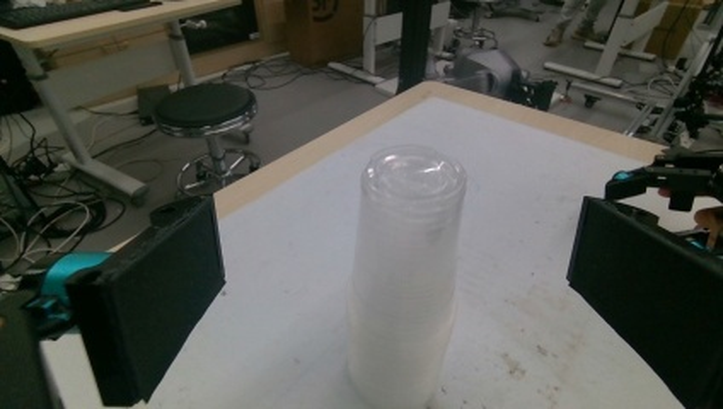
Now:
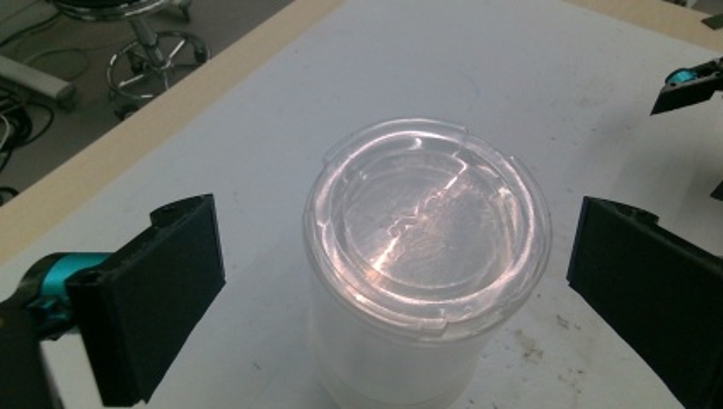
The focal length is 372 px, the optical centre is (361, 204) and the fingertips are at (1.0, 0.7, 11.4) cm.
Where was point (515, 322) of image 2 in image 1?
[503, 348]
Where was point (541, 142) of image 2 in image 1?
[527, 224]
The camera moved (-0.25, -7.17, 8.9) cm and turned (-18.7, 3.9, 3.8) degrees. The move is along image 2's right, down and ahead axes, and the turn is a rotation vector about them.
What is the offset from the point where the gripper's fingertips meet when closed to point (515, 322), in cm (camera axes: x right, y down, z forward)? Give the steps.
Same point in image 1: (503, 348)
Lens distortion: small
Without the rotation = (503, 348) rotated by (18.7, -3.9, -3.8) degrees = (471, 210)
Disparity in y = 210 - 322 = -112 px
Pixels from centre = 210 - 204 = 6 px
Depth = (focal length * move down - pixels from centre * move ahead) / disparity = (372 * (-7.17) - 6 * 8.9) / (-112) = (-2667.24 - 53.4) / (-112) = -2720.64 / (-112) = 24.3 cm
Right of the camera = (x - centre x) * depth / focal length = (515 - 361) * 24.3 / 372 = 10.1 cm
Down from the camera = (y - centre y) * depth / focal length = (322 - 204) * 24.3 / 372 = 7.7 cm
From the fingertips = (right, down, depth) - fingertips = (10.1, 7.7, 24.3) - (1.0, 0.7, 11.4) = (9.1, 7.0, 12.9) cm
Between the fingers? no
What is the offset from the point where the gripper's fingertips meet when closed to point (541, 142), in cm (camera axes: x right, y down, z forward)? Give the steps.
Same point in image 1: (527, 224)
Lens distortion: small
Without the rotation = (527, 224) rotated by (18.7, -3.9, -3.8) degrees = (500, 91)
Disparity in y = 91 - 142 = -51 px
Pixels from centre = 91 - 204 = -113 px
Depth = (focal length * move down - pixels from centre * move ahead) / disparity = (372 * (-7.17) - (-113) * 8.9) / (-51) = (-2667.24 - (-1005.7)) / (-51) = -1661.54 / (-51) = 32.6 cm
Right of the camera = (x - centre x) * depth / focal length = (541 - 361) * 32.6 / 372 = 15.8 cm
Down from the camera = (y - centre y) * depth / focal length = (142 - 204) * 32.6 / 372 = -5.4 cm
From the fingertips = (right, down, depth) - fingertips = (15.8, -5.4, 32.6) - (1.0, 0.7, 11.4) = (14.8, -6.1, 21.2) cm
Between the fingers? no
